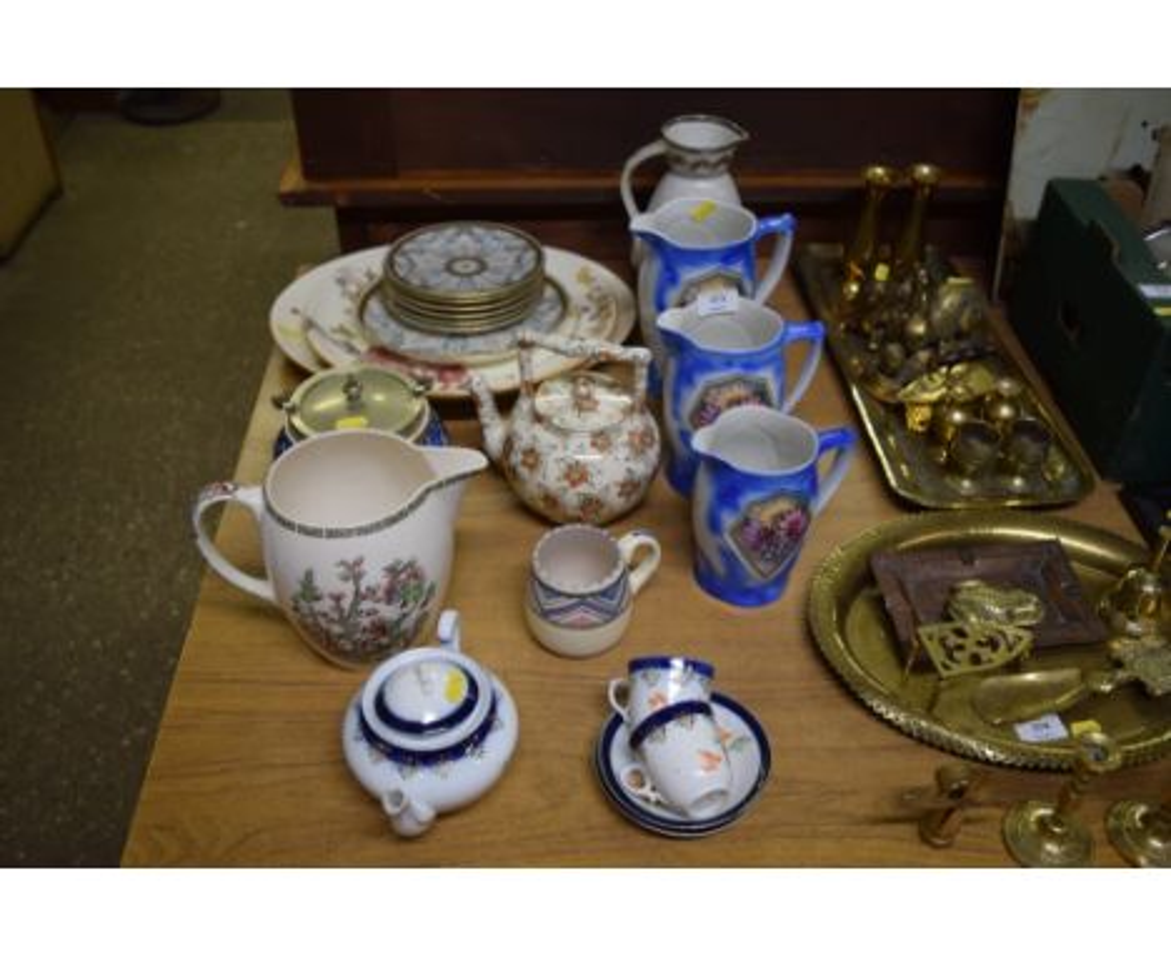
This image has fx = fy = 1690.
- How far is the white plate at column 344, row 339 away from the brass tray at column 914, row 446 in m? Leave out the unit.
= 0.55
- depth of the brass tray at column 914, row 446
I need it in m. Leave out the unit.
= 1.55
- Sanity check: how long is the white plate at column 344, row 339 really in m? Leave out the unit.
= 0.36
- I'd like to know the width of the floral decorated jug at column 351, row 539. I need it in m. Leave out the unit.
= 0.22
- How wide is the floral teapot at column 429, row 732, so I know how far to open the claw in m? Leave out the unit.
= 0.12
